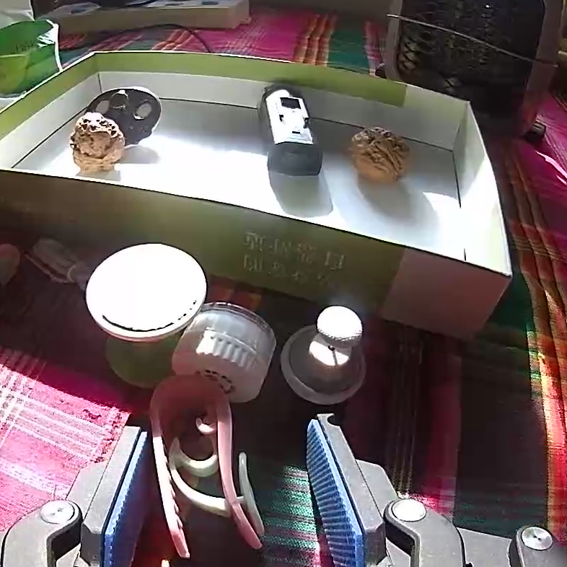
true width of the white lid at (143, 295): 3.4 centimeters
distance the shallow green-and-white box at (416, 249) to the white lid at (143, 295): 8.0 centimeters
